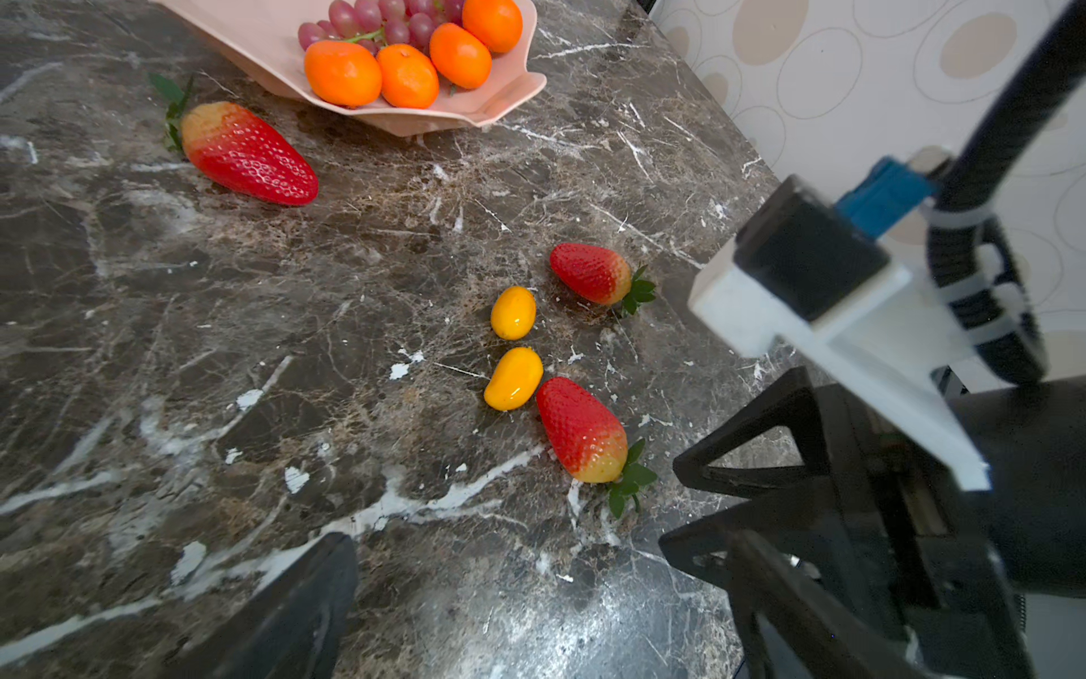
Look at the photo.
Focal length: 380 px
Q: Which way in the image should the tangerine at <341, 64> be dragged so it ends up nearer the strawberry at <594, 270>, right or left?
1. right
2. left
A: 1.
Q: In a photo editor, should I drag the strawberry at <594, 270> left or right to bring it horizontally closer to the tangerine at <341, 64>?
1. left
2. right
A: 1.
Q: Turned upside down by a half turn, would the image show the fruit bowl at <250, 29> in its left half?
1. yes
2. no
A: 2.
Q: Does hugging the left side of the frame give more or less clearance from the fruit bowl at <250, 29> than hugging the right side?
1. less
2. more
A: 1.
